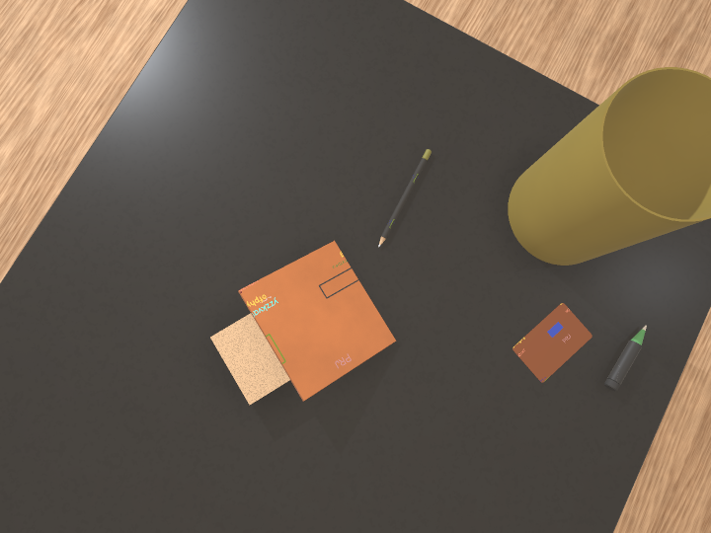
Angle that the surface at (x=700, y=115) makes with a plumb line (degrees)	0 degrees
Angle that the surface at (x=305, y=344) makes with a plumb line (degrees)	72 degrees
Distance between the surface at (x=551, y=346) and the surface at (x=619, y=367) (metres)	0.080 m
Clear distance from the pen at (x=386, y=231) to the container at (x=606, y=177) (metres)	0.110 m
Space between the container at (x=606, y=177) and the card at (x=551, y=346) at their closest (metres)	0.046 m
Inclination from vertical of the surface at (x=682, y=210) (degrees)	0 degrees
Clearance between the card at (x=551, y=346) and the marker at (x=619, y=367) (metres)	0.038 m
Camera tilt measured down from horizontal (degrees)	81 degrees
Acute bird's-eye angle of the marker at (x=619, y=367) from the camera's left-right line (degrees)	56 degrees
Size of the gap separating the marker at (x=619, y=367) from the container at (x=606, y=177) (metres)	0.101 m
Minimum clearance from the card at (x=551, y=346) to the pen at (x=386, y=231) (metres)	0.198 m
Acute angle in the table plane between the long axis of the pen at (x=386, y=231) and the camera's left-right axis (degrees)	63 degrees
